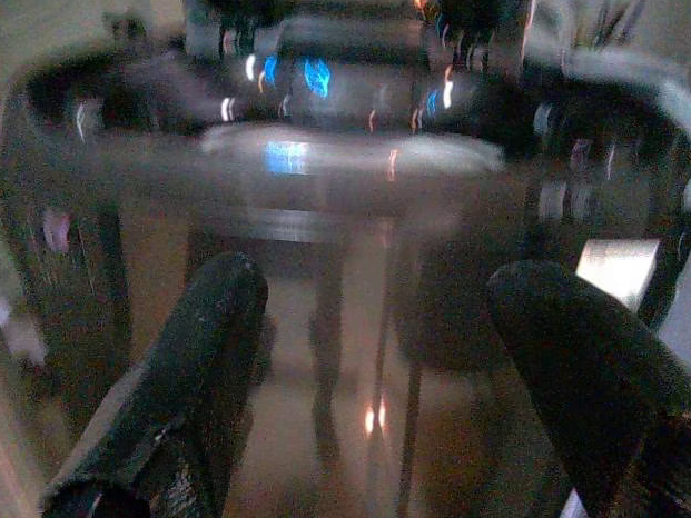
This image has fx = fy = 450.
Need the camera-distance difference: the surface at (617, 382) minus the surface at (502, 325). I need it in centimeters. -3.5cm.
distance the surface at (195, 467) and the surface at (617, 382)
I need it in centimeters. 6.0cm.
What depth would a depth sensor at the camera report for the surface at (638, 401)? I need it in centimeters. 6.1cm.
